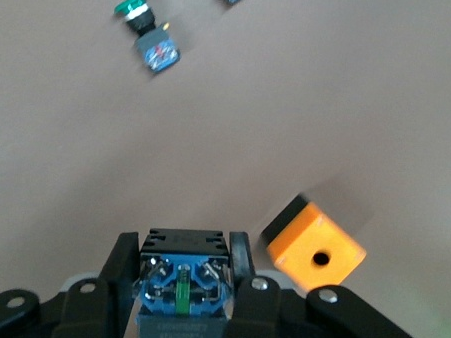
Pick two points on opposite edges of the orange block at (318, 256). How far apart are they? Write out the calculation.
Actual span ≈ 9.9 cm
Opposite edges: (275, 218), (343, 279)
Span in the image = √((343 - 275)² + (279 - 218)²) = 91 px
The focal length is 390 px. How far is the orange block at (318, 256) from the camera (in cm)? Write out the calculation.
Depth = focal length · actual span / span in the image = 390 · 9.9 / 91 = 42.4 cm
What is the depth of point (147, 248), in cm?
15.0
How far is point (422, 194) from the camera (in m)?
0.492
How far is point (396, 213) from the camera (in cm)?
49.3
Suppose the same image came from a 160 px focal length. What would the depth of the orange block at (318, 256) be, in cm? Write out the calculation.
Depth = focal length · actual span / span in the image = 160 · 9.9 / 91 = 17.4 cm
